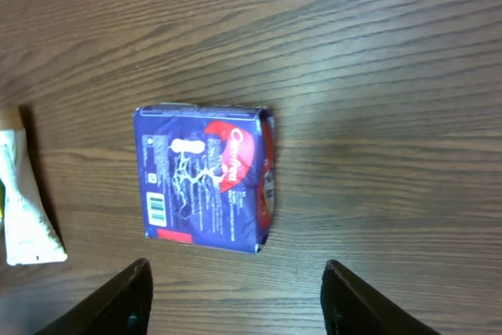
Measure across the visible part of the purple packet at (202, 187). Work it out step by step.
Actual span ≈ 12.1 cm
Edge pixels: (200, 244), (206, 107)
Span in the image = √((206 − 200)² + (244 − 107)²) = 137 px
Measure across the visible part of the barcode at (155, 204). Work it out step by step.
Actual span ≈ 3.2 cm
Edge pixels: (155, 192), (157, 225)
Span in the image = √((157 − 155)² + (225 − 192)²) = 33 px
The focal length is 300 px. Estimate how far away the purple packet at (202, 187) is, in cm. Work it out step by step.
Depth = focal length × actual span / span in the image = 300 × 12.1 / 137 = 26.5 cm
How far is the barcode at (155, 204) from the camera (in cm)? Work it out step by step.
Depth = focal length × actual span / span in the image = 300 × 3.2 / 33 = 29.1 cm
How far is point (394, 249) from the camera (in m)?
0.276
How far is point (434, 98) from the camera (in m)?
0.240
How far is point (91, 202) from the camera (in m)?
0.377
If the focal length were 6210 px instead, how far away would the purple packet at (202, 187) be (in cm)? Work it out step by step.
Depth = focal length × actual span / span in the image = 6210 × 12.1 / 137 = 548.5 cm
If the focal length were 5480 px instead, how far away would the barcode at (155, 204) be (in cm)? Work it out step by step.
Depth = focal length × actual span / span in the image = 5480 × 3.2 / 33 = 531.4 cm
